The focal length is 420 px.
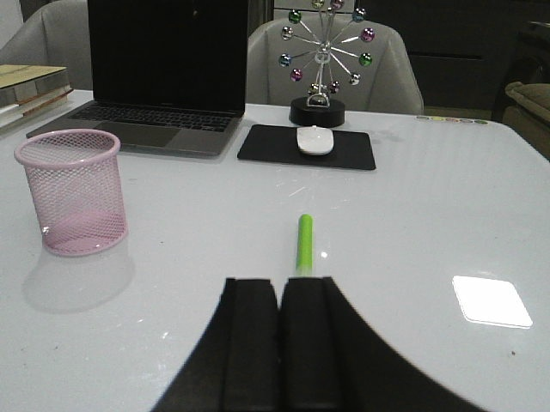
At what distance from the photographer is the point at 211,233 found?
0.456m

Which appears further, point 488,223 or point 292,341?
point 488,223

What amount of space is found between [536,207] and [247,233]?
36.9 cm

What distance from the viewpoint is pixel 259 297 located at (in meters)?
0.107

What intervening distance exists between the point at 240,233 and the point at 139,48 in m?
0.506

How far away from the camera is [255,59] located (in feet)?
3.266

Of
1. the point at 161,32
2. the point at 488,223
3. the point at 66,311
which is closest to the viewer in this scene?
the point at 66,311

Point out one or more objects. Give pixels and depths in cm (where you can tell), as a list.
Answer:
- green marker [305,243]: 42.0 cm
- mesh cup [73,191]

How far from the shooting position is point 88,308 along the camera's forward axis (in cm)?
35.2

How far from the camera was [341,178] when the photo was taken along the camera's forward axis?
23.15 inches

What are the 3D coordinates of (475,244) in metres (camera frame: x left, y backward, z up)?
(-0.218, -0.458, -0.052)

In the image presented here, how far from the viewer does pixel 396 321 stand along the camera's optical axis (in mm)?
351

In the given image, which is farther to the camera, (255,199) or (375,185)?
(375,185)

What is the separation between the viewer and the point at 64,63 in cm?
116.4

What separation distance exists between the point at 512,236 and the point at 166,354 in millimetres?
388

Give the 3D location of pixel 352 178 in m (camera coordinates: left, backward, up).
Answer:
(-0.112, -0.590, 0.024)

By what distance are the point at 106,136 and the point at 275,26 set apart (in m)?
0.722

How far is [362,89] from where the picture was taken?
3.241 feet
